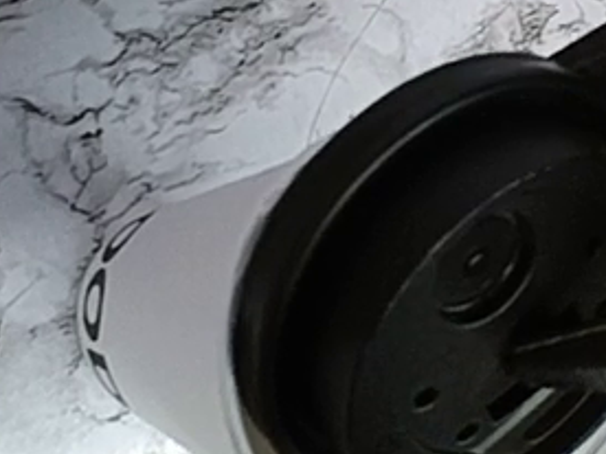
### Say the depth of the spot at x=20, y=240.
Somewhere near 0.202 meters.

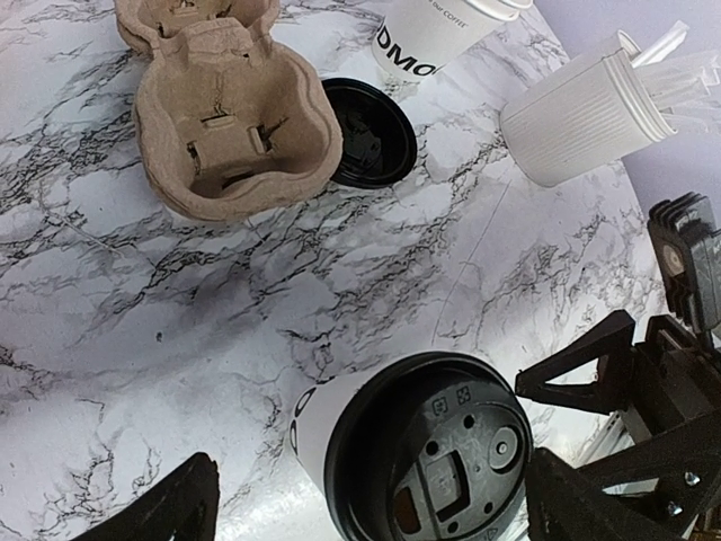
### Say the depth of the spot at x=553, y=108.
Somewhere near 0.294 meters.

